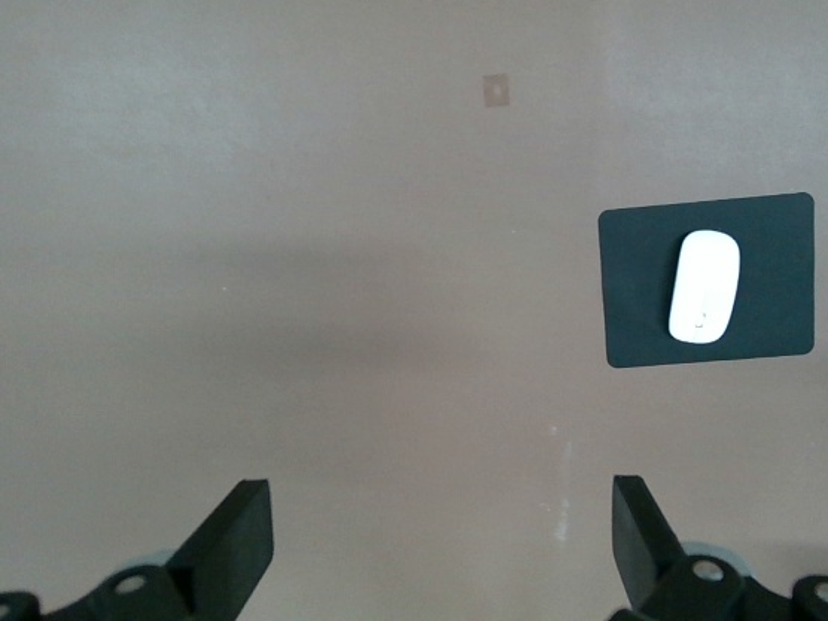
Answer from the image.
Would a 0.13 meters slot accommodate the white mouse widthwise?
yes

Depth reading at the white mouse in metres?
Around 0.553 meters.

How long would the white mouse be if I held it up to a ruler in metres?
I make the white mouse about 0.113 meters.

